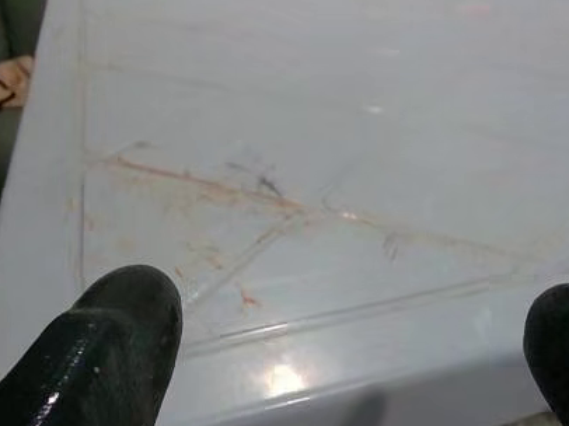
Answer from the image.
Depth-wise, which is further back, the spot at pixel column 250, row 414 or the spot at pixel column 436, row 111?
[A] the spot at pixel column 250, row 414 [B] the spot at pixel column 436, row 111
[B] the spot at pixel column 436, row 111
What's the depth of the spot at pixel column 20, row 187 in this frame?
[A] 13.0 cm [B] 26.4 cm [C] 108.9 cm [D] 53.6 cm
[B] 26.4 cm
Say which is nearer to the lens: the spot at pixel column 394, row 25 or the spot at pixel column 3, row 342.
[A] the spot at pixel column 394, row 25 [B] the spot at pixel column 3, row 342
[B] the spot at pixel column 3, row 342
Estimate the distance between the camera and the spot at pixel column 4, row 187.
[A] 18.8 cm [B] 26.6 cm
[B] 26.6 cm
